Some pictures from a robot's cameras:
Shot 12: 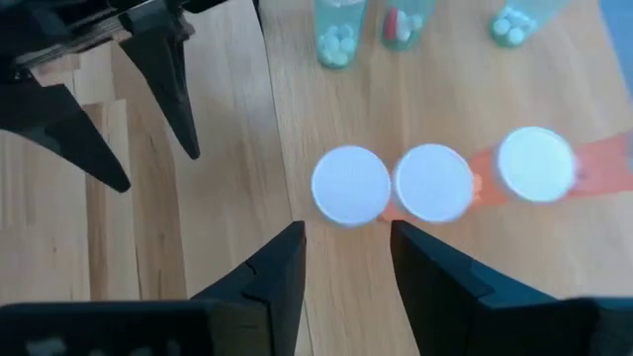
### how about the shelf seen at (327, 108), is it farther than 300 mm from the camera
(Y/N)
N

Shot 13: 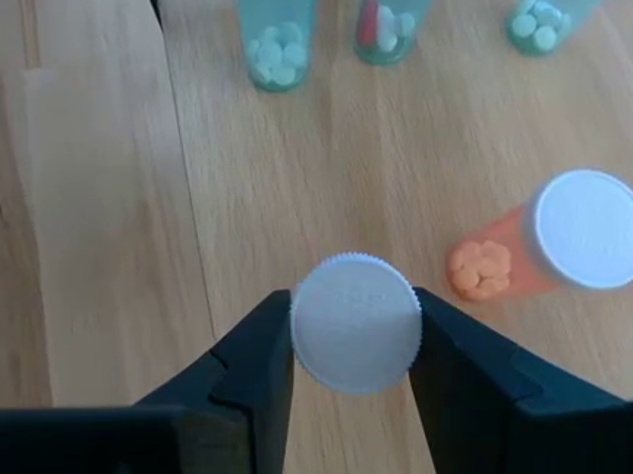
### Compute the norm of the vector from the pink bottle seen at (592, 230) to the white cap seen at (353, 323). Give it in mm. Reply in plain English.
About 55 mm.

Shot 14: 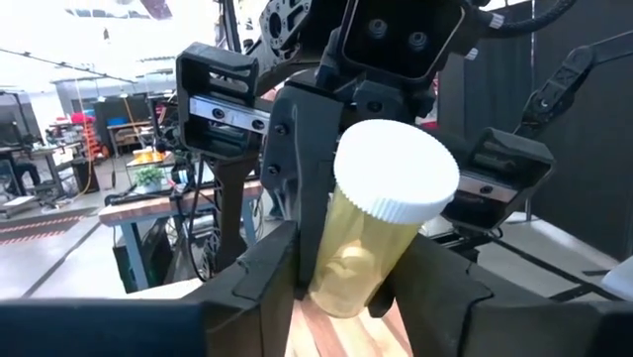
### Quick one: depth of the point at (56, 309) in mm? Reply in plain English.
About 34 mm.

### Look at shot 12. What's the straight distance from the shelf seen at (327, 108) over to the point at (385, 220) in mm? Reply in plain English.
Best guess: 67 mm.

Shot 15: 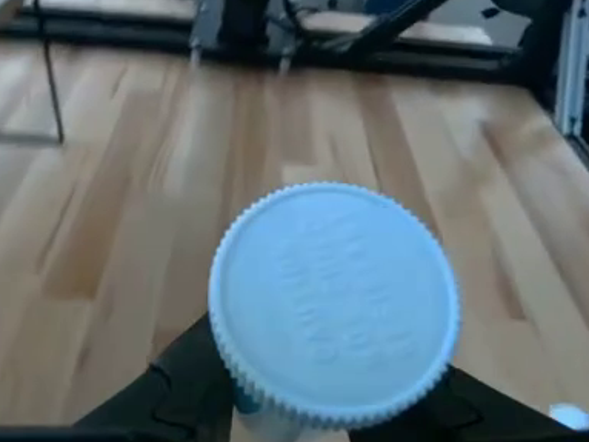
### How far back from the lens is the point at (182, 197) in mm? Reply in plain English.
Around 416 mm.

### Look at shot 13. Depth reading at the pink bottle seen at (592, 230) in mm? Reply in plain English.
About 101 mm.

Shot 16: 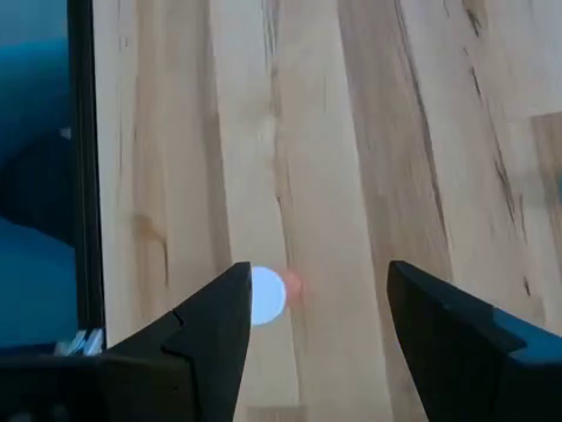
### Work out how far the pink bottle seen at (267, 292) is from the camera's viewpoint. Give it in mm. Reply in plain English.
Roughly 176 mm from the viewpoint.

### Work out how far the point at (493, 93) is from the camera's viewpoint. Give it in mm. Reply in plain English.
Close to 220 mm.

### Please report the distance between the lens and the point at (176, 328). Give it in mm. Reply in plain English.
That's 67 mm.

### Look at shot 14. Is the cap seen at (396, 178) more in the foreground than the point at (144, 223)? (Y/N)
Y

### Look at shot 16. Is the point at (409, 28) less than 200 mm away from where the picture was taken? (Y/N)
N

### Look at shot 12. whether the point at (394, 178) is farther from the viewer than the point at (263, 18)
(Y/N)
N

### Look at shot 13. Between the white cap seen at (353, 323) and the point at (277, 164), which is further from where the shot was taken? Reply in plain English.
Farther: the point at (277, 164)

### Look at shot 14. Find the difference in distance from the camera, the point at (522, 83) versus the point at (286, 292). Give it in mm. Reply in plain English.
Roughly 2401 mm farther from the camera.

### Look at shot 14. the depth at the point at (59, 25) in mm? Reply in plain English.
Around 4354 mm.

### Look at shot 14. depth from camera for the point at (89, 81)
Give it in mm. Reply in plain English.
The camera is 4582 mm from the point at (89, 81).

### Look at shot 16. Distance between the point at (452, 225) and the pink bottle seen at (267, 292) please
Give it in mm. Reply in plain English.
About 117 mm, straight-line.

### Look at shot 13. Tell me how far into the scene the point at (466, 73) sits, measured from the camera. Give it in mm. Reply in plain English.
Its depth is about 177 mm.

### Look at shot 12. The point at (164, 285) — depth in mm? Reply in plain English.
That's 298 mm.

